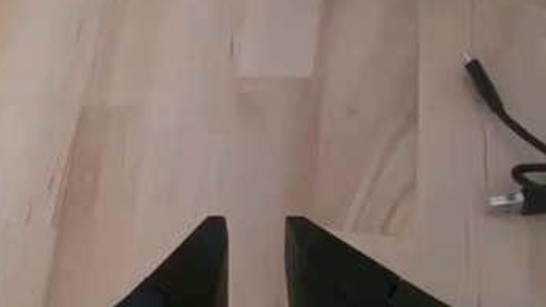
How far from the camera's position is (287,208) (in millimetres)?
253

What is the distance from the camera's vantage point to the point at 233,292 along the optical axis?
246 millimetres

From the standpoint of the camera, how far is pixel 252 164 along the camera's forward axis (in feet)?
0.862

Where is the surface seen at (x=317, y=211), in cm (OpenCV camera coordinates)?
(2.0, 2.8, 25.1)

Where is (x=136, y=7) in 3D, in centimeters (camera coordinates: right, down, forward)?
(-8.4, -8.9, 30.4)

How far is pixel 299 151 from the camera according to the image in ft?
0.855

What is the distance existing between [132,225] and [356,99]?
133 mm

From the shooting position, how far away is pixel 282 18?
0.284 m

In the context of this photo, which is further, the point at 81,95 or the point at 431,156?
the point at 81,95

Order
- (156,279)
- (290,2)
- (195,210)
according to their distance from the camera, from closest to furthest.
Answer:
(156,279) < (195,210) < (290,2)

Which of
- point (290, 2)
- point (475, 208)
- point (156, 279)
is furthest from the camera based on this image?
point (290, 2)

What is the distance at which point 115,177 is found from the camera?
0.274 metres

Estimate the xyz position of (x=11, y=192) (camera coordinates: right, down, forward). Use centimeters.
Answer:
(-15.3, 2.3, 28.2)

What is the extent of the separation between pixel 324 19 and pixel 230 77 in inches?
2.34

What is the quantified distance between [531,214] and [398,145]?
2.47 inches

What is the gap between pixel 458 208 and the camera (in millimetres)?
241

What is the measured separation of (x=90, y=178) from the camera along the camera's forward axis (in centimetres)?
27.6

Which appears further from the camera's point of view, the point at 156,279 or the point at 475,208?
the point at 475,208

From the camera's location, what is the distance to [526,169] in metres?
0.225

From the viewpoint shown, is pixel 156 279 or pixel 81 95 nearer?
pixel 156 279

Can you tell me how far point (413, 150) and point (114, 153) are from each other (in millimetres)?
157

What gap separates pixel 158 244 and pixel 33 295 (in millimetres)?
76
